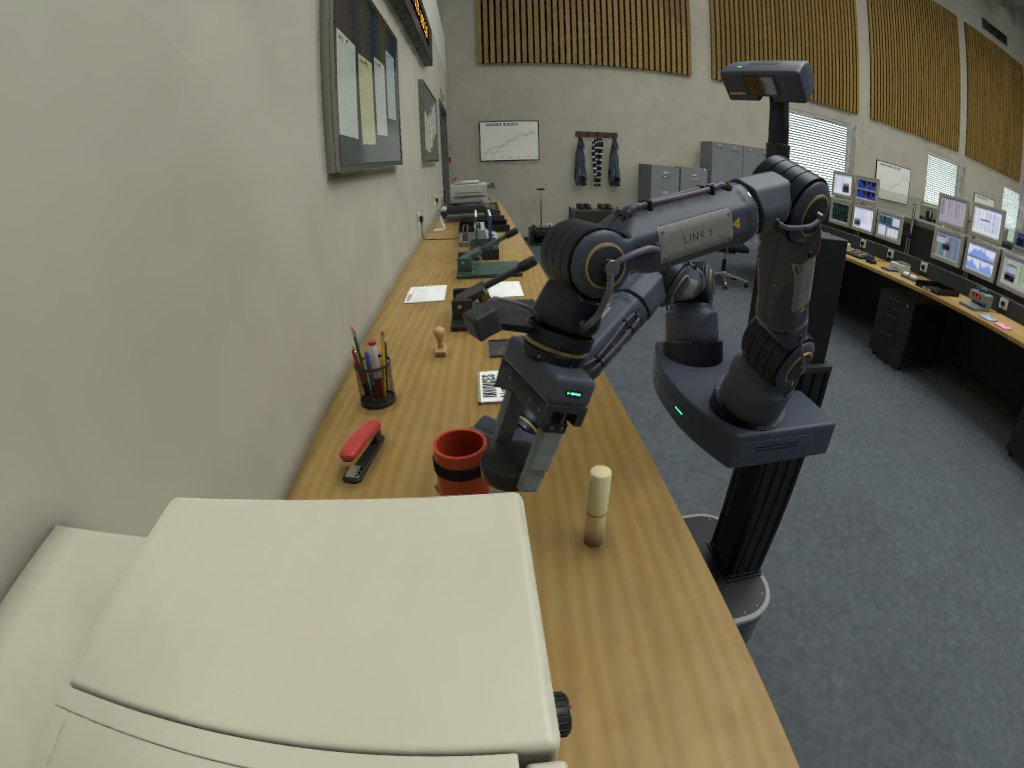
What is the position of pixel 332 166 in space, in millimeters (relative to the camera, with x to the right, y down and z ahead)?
(-436, -528, 1012)

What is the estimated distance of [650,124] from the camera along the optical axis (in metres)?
6.738

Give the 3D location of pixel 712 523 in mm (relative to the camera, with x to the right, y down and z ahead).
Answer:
(693, 482, 1492)

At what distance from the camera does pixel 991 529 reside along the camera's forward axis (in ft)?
4.739

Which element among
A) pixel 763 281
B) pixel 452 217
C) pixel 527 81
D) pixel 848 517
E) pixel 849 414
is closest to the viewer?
pixel 763 281

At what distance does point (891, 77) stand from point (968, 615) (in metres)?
10.694

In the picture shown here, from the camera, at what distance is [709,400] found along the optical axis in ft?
3.021

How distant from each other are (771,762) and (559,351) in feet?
1.599

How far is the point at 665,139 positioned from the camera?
686.3cm

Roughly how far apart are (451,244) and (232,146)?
2208mm

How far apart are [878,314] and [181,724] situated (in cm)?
454.9

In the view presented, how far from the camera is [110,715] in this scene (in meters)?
0.106

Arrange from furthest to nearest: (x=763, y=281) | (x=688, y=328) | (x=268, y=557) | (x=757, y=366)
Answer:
(x=688, y=328), (x=757, y=366), (x=763, y=281), (x=268, y=557)

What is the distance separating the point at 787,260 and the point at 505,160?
7.163 metres

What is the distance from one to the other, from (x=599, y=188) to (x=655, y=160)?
1.098 meters

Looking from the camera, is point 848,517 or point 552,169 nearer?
point 848,517

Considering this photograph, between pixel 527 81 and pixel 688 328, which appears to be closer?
pixel 688 328

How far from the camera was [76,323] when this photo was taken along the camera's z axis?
0.944ft

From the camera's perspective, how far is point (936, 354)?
9.798ft

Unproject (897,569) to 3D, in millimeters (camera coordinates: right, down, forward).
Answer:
(1617, 778, 1419)

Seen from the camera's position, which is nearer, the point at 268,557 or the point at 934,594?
the point at 268,557

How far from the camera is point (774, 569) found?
1.557m

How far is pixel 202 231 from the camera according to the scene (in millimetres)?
503
